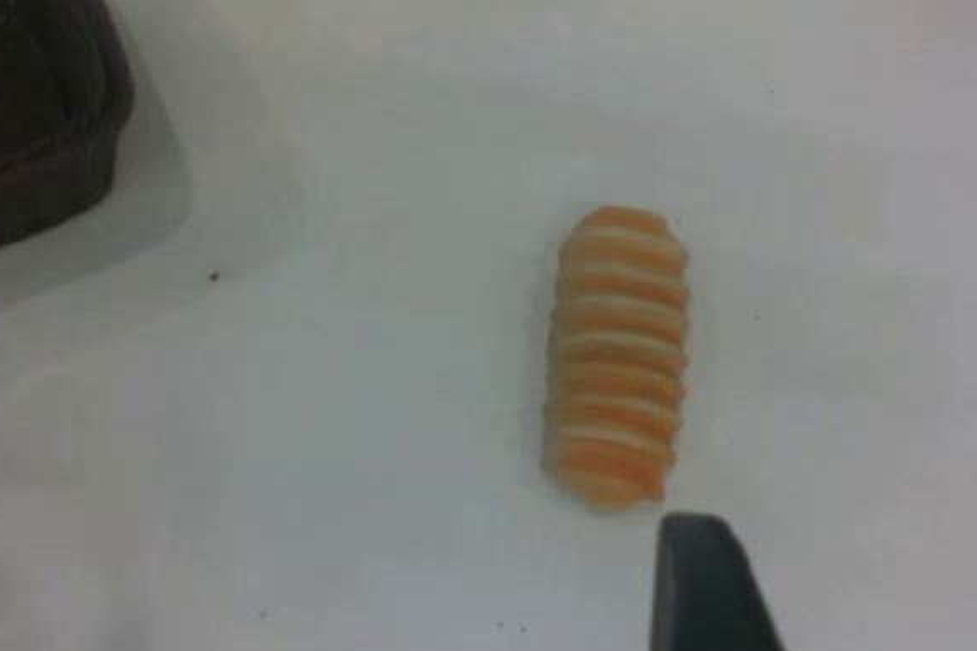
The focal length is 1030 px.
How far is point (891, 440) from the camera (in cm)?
49.0
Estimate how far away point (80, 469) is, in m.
0.50
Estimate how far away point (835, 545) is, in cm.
47.1
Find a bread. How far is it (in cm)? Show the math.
Location: (617, 355)
Opposite edges: (608, 509), (625, 207)
Apparent size = sqrt((625 - 608)^2 + (509 - 207)^2) = 302 px
True size ≈ 15.0 cm
Distance from the camera = focal length * true size / apparent size = 1030 * 15.0 / 302 = 51.2 cm
